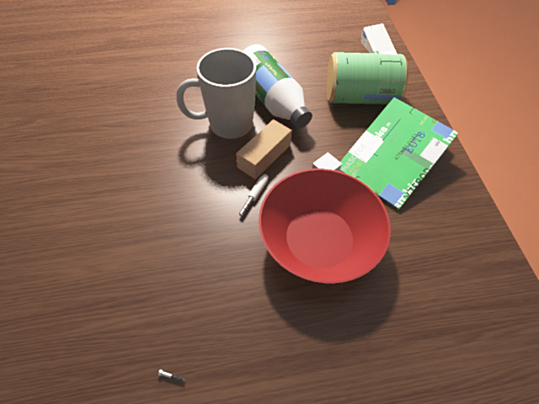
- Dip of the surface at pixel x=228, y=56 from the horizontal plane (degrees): 89 deg
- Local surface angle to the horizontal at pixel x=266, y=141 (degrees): 0 deg
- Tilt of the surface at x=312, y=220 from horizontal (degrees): 0 deg
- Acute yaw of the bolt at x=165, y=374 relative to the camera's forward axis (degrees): 76 deg
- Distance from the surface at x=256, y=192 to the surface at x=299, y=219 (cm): 6.7 centimetres
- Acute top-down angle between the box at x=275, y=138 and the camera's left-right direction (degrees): 52 deg
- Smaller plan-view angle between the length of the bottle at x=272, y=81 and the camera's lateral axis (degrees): 59 deg
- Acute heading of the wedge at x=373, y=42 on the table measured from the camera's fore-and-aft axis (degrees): 22 deg
